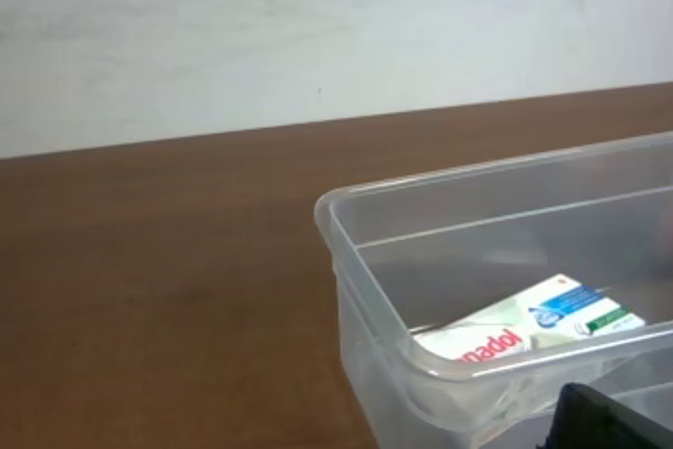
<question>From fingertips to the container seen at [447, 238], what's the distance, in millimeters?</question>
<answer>My estimate: 249 millimeters.</answer>
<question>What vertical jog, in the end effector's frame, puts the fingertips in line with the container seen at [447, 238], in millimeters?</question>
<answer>Shift 87 millimeters down.</answer>
